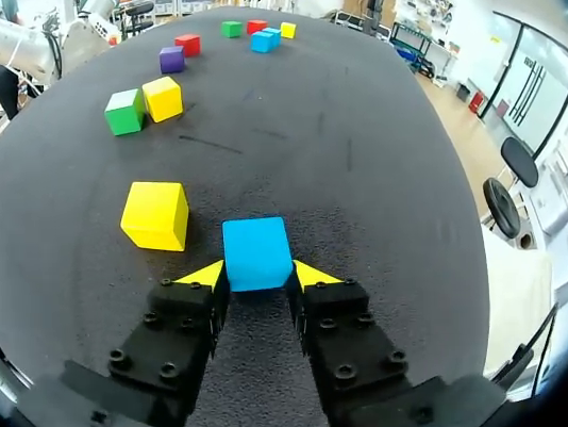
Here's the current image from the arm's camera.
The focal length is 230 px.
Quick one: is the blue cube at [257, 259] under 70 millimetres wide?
yes

